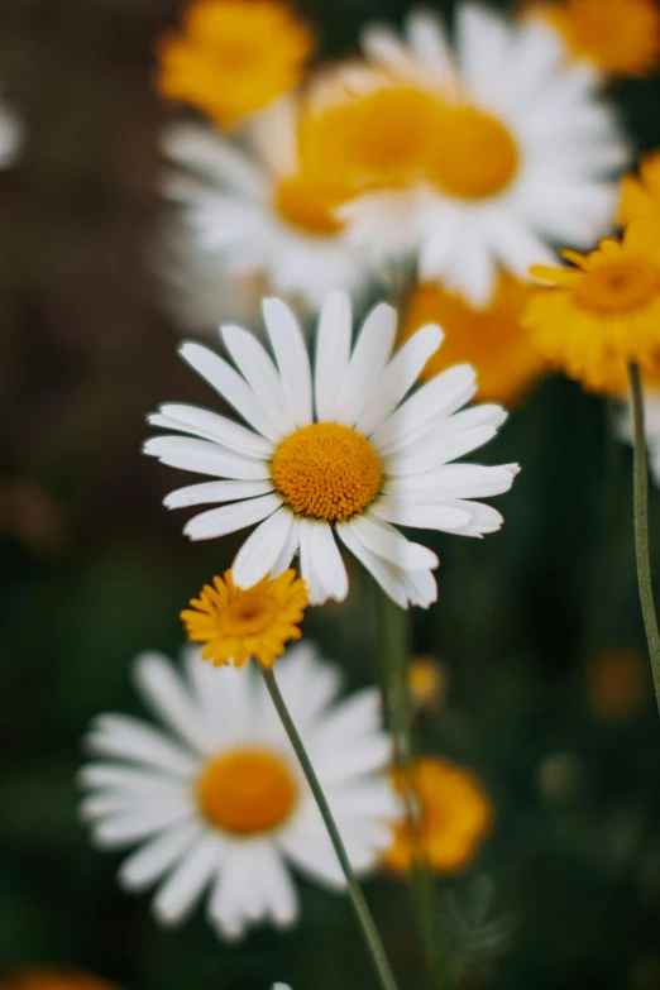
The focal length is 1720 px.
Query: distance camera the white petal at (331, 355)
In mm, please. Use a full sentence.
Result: The range from the camera to the white petal at (331, 355) is 252 millimeters.
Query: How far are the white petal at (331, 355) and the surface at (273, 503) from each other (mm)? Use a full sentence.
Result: The segment joining the white petal at (331, 355) and the surface at (273, 503) has a length of 28 millimeters.
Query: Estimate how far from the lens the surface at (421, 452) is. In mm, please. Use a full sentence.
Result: The camera sees the surface at (421, 452) at a depth of 239 millimeters.
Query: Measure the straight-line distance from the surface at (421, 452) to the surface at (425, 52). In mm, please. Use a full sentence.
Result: The estimated distance from the surface at (425, 52) to the surface at (421, 452) is 166 millimeters.
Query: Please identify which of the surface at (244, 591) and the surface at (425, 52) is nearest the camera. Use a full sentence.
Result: From the camera's viewpoint, the closer of the surface at (244, 591) and the surface at (425, 52) is the surface at (244, 591).
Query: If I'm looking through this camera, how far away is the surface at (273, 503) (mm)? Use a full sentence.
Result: The surface at (273, 503) appears at a camera distance of 236 millimeters.
